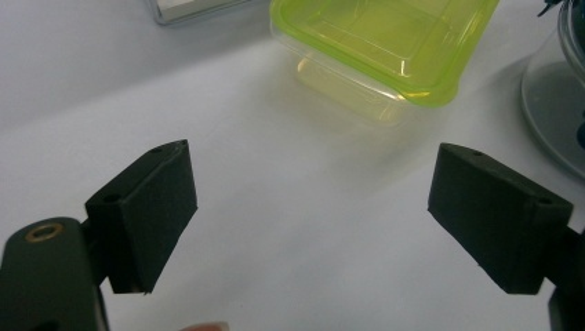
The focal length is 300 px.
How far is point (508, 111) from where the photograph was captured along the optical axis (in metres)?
0.210

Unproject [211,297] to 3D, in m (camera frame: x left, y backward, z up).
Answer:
(0.039, -0.145, -0.064)

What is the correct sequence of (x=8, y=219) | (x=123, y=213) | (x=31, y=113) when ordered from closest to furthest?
(x=123, y=213) → (x=8, y=219) → (x=31, y=113)

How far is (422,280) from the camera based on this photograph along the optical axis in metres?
0.155

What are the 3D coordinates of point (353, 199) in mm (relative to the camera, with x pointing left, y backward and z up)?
(-35, -173, -19)

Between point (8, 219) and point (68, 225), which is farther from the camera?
point (8, 219)

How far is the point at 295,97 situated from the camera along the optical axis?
20.3 centimetres

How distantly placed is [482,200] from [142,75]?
8.17 inches

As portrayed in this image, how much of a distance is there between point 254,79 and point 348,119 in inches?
2.76

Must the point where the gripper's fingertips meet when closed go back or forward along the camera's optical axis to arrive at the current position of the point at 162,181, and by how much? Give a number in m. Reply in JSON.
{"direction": "back", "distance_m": 0.025}

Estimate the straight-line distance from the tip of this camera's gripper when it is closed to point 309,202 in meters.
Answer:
0.068

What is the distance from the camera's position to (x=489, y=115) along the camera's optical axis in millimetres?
207

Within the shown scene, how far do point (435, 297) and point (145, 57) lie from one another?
23.4 cm

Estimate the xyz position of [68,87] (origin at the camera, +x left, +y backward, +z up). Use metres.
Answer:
(0.146, -0.193, 0.051)

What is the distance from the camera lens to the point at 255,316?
0.143 m

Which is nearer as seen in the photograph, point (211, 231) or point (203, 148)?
point (211, 231)

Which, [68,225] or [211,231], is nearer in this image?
[68,225]

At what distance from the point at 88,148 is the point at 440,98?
196 millimetres

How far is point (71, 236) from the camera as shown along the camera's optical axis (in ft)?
0.209

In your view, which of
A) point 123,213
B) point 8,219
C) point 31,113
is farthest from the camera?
point 31,113

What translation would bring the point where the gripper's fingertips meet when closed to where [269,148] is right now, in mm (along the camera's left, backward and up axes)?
(19, -76, 6)

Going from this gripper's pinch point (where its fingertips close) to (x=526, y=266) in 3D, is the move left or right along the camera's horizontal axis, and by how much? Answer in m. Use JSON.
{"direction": "right", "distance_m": 0.052}

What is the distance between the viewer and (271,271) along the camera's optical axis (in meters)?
0.152

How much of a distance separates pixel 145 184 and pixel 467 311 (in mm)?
162

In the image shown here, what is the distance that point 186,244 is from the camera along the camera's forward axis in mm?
155

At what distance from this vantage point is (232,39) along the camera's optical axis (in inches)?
8.74
